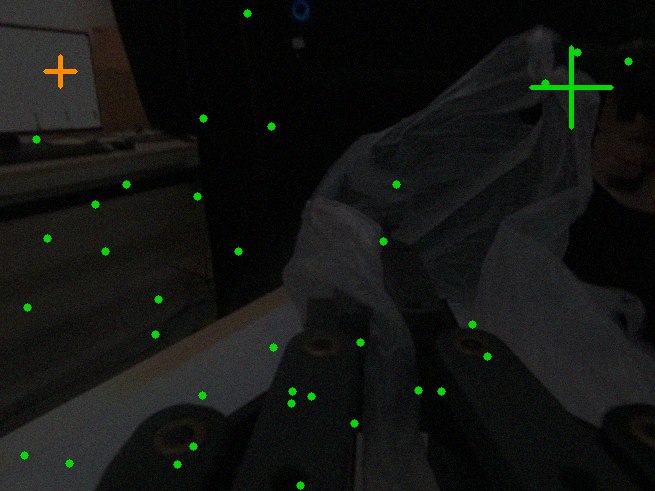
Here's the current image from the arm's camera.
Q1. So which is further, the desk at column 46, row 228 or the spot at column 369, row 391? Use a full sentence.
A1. Given the desk at column 46, row 228 and the spot at column 369, row 391, the farther one from the lens is the desk at column 46, row 228.

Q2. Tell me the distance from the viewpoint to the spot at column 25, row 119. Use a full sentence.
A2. By my estimate, the spot at column 25, row 119 is 1.55 metres from the camera.

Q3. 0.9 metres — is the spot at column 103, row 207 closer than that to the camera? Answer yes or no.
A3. no

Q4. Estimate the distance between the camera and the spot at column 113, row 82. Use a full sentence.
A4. Looking through the camera, the spot at column 113, row 82 is about 2.08 metres away.

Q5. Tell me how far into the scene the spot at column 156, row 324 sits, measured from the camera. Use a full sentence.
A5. From where the picture was taken, the spot at column 156, row 324 is about 1.94 metres away.

